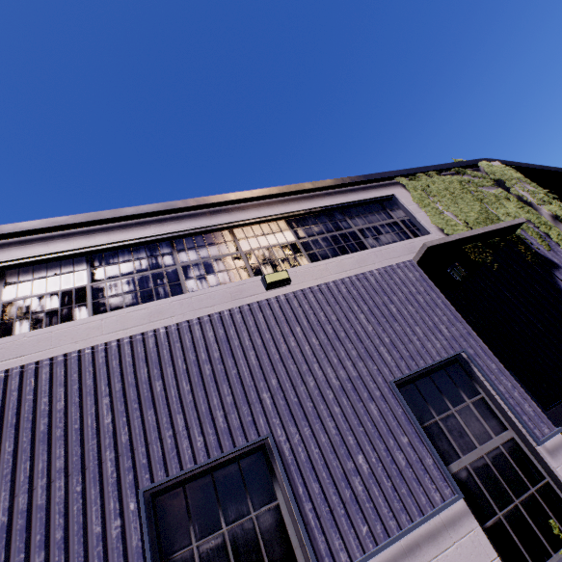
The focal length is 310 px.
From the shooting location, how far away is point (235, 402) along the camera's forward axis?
167 inches

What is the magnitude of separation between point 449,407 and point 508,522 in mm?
1390

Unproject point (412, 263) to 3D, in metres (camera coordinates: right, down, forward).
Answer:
(2.69, -0.37, 6.31)

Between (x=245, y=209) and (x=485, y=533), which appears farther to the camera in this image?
(x=245, y=209)

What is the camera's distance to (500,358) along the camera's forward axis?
759 cm

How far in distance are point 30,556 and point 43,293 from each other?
339cm

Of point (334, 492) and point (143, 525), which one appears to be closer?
point (143, 525)

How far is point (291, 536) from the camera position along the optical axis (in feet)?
11.8

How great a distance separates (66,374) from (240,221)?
3924 millimetres

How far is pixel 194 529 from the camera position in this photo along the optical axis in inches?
138

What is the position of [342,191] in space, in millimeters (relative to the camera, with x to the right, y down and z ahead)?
(1522, -2227, 7524)

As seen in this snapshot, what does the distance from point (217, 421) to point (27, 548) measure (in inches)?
81.8

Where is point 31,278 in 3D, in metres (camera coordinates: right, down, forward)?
(-4.12, -0.06, 5.11)

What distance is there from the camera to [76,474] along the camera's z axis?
3.54 m

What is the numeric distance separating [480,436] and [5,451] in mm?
6107

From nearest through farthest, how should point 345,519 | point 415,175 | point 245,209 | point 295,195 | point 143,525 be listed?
1. point 143,525
2. point 345,519
3. point 245,209
4. point 295,195
5. point 415,175

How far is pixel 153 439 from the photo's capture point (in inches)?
152

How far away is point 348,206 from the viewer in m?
7.39

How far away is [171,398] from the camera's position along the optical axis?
13.6 ft

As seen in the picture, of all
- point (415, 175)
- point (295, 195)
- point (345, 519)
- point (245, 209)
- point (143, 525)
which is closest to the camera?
point (143, 525)

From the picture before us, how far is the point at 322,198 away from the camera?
725cm

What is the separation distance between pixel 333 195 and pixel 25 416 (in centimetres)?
674

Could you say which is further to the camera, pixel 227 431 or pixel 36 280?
pixel 36 280
